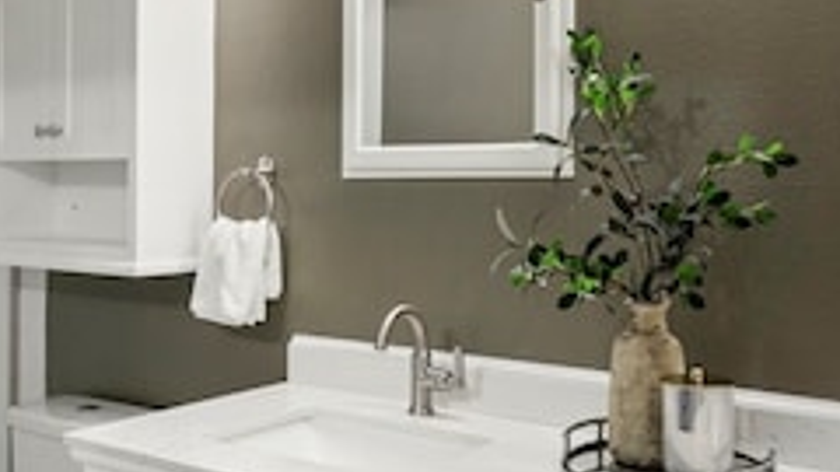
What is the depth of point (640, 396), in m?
1.447
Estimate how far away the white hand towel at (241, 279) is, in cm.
209.4
